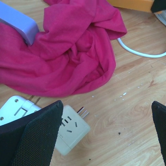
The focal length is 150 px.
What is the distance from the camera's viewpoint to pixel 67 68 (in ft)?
1.016

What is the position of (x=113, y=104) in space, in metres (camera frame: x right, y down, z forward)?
(0.064, 0.045, 0.307)

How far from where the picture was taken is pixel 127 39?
14.58 inches

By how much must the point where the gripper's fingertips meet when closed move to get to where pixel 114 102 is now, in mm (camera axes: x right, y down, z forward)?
(43, 20, 162)

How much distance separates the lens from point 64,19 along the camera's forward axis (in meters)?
0.268

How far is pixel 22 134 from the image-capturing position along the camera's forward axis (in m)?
0.088

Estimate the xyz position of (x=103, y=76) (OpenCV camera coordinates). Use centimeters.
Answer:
(4.2, -1.3, 29.4)

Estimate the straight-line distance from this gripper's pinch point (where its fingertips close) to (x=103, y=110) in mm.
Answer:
160

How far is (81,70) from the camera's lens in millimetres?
283

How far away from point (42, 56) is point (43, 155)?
0.729ft

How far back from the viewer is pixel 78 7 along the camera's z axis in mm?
268

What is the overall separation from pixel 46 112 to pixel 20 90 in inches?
7.58

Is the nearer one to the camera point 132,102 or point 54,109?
point 54,109

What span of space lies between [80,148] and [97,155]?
0.035m

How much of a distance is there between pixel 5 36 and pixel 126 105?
0.863ft

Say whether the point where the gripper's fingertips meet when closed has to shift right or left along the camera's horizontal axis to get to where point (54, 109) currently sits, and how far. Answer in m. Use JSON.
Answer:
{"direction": "left", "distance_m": 0.047}

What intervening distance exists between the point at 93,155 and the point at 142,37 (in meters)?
0.309

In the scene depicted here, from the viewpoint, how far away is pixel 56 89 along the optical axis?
0.274 metres

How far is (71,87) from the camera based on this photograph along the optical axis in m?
0.279

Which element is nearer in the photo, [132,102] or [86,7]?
[86,7]

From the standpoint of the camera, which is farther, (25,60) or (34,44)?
(34,44)

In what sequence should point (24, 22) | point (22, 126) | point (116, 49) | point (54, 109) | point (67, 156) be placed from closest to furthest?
point (22, 126)
point (54, 109)
point (67, 156)
point (24, 22)
point (116, 49)

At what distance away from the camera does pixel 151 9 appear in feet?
1.085

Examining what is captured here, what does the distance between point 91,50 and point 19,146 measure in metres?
0.250

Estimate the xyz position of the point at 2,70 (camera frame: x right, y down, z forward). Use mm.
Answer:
(-136, -21, 281)

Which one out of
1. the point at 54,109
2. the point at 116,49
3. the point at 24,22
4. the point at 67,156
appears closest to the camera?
the point at 54,109

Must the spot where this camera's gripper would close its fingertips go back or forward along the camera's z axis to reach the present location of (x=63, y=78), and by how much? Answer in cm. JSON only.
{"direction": "forward", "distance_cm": 14.6}
